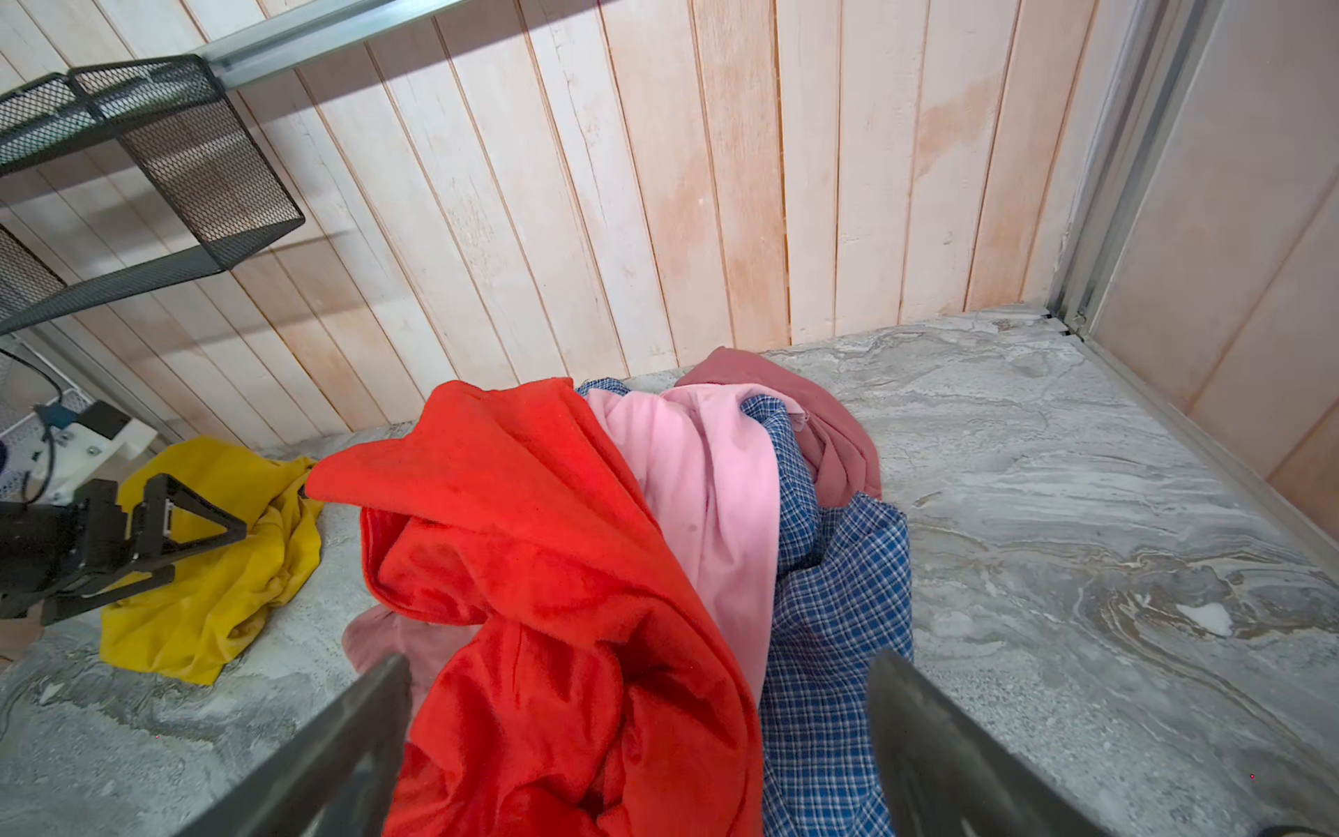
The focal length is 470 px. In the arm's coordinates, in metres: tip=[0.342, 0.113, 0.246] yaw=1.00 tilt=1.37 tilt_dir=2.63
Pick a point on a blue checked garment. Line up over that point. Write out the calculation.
Blue checked garment: pixel (844, 556)
Spot straight below the gripper: (724, 824)
Gap right in the picture ≈ 0.074 m
Gap up in the picture ≈ 0.098 m
Picture right, in the arm's axes = (cos(yaw), sin(yaw)) = (cos(1.00), sin(1.00)) = (0.540, 0.841)
Picture up, in the arm's axes = (-sin(yaw), cos(yaw)) = (-0.841, 0.540)
Move = gap right × picture right + gap up × picture up = 0.074 × (0.540, 0.841) + 0.098 × (-0.841, 0.540) = (-0.042, 0.115) m
Target = tip + move = (0.342, 0.113) + (-0.042, 0.115) = (0.300, 0.228) m
Distance to move = √((-0.042)² + 0.115²) = 0.122 m
Already lined up (within 0.02 m)? 0.122 ≥ 0.02, so no
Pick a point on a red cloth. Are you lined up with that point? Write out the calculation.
Red cloth: pixel (588, 719)
Spot straight below the gripper: (724, 824)
Gap right in the picture ≈ -0.050 m
Gap up in the picture ≈ 0.033 m
Picture right, in the arm's axes = (cos(yaw), sin(yaw)) = (cos(1.00), sin(1.00)) = (0.540, 0.841)
Picture up, in the arm's axes = (-sin(yaw), cos(yaw)) = (-0.841, 0.540)
Move = gap right × picture right + gap up × picture up = -0.050 × (0.540, 0.841) + 0.033 × (-0.841, 0.540) = (-0.055, -0.024) m
Target = tip + move = (0.342, 0.113) + (-0.055, -0.024) = (0.287, 0.089) m
Distance to move = √((-0.055)² + (-0.024)²) = 0.060 m
Lined up (within 0.02 m)? 0.060 ≥ 0.02, so no
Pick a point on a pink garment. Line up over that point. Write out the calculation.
Pink garment: pixel (699, 455)
Spot straight below the gripper: (724, 824)
Gap right in the picture ≈ 0.008 m (measured in the arm's xy plane; from this camera angle, the point appears left of the landing spot)
Gap up in the picture ≈ 0.183 m
Picture right, in the arm's axes = (cos(yaw), sin(yaw)) = (cos(1.00), sin(1.00)) = (0.540, 0.841)
Picture up, in the arm's axes = (-sin(yaw), cos(yaw)) = (-0.841, 0.540)
Move = gap right × picture right + gap up × picture up = 0.008 × (0.540, 0.841) + 0.183 × (-0.841, 0.540) = (-0.150, 0.106) m
Target = tip + move = (0.342, 0.113) + (-0.150, 0.106) = (0.192, 0.219) m
Distance to move = √((-0.150)² + 0.106²) = 0.184 m
Already lined up (within 0.02 m)? 0.184 ≥ 0.02, so no
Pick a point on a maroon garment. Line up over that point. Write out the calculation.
Maroon garment: pixel (839, 448)
Spot straight below the gripper: (724, 824)
Gap right in the picture ≈ 0.114 m
Gap up in the picture ≈ 0.232 m
Picture right, in the arm's axes = (cos(yaw), sin(yaw)) = (cos(1.00), sin(1.00)) = (0.540, 0.841)
Picture up, in the arm's axes = (-sin(yaw), cos(yaw)) = (-0.841, 0.540)
Move = gap right × picture right + gap up × picture up = 0.114 × (0.540, 0.841) + 0.232 × (-0.841, 0.540) = (-0.134, 0.221) m
Target = tip + move = (0.342, 0.113) + (-0.134, 0.221) = (0.208, 0.334) m
Distance to move = √((-0.134)² + 0.221²) = 0.258 m
Already lined up (within 0.02 m)? 0.258 ≥ 0.02, so no
